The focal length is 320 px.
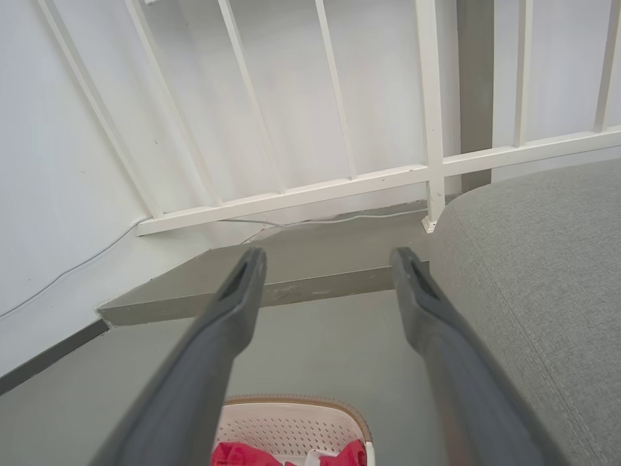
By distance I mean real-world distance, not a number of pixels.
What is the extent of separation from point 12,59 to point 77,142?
0.211m

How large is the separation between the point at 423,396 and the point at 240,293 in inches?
22.84

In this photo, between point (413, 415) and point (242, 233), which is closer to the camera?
point (413, 415)

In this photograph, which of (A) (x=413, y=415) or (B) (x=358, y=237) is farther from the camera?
(B) (x=358, y=237)

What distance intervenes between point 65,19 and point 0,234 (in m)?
0.539

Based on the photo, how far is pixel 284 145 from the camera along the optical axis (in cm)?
104.8

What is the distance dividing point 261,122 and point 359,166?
415mm

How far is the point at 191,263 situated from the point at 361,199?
0.606 m

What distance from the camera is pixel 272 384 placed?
2.147 ft

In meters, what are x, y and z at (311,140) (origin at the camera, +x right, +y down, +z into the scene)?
(0.005, -0.304, 1.034)

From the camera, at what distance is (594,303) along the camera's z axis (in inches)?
9.53

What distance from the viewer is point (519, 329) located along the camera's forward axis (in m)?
0.270

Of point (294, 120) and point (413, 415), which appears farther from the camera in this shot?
point (294, 120)

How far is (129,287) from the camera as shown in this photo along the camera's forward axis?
98.5cm

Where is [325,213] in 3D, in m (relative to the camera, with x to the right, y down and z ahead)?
(0.053, -0.068, 1.107)

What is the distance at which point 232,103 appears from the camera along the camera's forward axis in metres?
0.978

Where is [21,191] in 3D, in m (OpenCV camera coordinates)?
(-0.710, -0.102, 0.765)

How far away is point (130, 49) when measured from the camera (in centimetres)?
82.3

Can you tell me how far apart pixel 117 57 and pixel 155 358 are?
2.573 ft

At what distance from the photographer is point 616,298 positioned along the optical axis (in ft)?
0.776

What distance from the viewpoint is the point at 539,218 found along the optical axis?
1.148ft

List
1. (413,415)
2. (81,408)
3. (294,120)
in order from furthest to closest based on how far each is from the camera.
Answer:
(294,120) > (81,408) > (413,415)

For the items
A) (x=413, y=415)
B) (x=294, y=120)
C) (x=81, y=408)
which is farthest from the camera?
(x=294, y=120)
